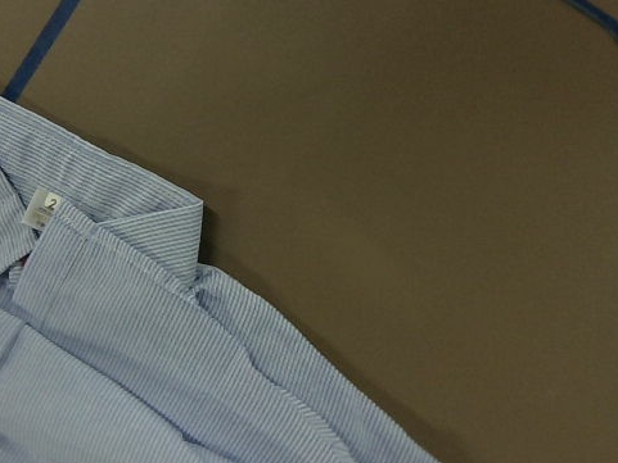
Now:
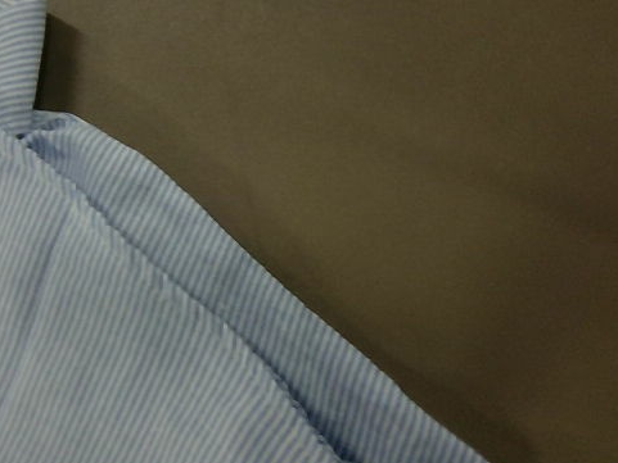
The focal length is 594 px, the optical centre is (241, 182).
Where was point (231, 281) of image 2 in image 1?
[317, 376]
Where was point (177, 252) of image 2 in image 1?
[287, 359]
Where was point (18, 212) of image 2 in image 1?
[193, 334]
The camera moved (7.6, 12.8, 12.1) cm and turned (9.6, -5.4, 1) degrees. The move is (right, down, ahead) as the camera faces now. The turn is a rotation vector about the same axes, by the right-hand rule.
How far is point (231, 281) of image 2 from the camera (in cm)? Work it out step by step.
Same point in image 1: (317, 376)
Lens distortion: small
Corrected for the turn = (317, 376) rotated by (-9.6, 5.4, -1) degrees = (387, 496)
Shift in y = 496 - 281 = 215 px
Pixels from centre = 496 - 182 = 314 px
Depth = (focal length * move down - pixels from centre * move ahead) / shift = (594 * 12.8 - 314 * 12.1) / 215 = (7603.2 - 3799.4) / 215 = 3803.8 / 215 = 17.7 cm
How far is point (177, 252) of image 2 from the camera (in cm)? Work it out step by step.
Same point in image 1: (287, 359)
Lens distortion: small
Corrected for the turn = (287, 359) rotated by (-9.6, 5.4, -1) degrees = (353, 476)
Shift in y = 476 - 252 = 224 px
Pixels from centre = 476 - 182 = 294 px
Depth = (focal length * move down - pixels from centre * move ahead) / shift = (594 * 12.8 - 294 * 12.1) / 224 = (7603.2 - 3557.4) / 224 = 4045.8 / 224 = 18.1 cm
